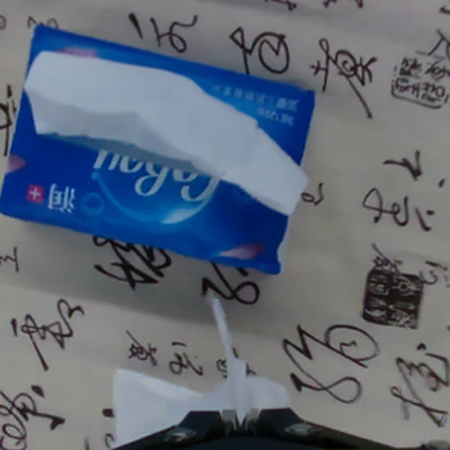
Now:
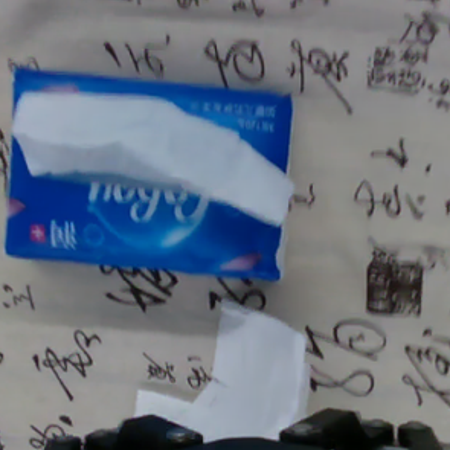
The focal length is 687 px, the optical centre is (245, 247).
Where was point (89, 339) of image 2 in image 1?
[72, 310]
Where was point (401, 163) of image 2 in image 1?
[415, 175]
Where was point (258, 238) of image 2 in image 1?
[263, 229]
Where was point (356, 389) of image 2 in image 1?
[342, 395]
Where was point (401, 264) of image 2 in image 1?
[403, 276]
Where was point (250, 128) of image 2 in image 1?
[269, 118]
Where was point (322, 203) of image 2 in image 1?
[330, 204]
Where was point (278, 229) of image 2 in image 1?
[285, 222]
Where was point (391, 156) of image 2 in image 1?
[405, 166]
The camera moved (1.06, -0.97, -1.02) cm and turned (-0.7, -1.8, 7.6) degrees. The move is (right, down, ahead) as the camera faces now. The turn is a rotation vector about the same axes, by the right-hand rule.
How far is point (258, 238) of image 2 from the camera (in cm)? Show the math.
Same point in image 1: (263, 229)
Lens distortion: small
Corrected for the turn = (263, 229) rotated by (0.7, 1.8, -7.6) degrees = (281, 217)
Disparity in x = 281 - 258 = 23 px
Pixels from centre = 281 - 245 = 36 px
Depth = (focal length * move right - pixels from centre * move ahead) / disparity = (687 * 1.06 - 36 * (-1.02)) / 23 = (728.22 - (-36.72)) / 23 = 764.94 / 23 = 33.3 cm
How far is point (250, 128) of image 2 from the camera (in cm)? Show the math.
Same point in image 1: (269, 118)
Lens distortion: small
Corrected for the turn = (269, 118) rotated by (0.7, 1.8, -7.6) degrees = (273, 106)
Disparity in x = 273 - 250 = 23 px
Pixels from centre = 273 - 245 = 28 px
Depth = (focal length * move right - pixels from centre * move ahead) / disparity = (687 * 1.06 - 28 * (-1.02)) / 23 = (728.22 - (-28.56)) / 23 = 756.78 / 23 = 32.9 cm
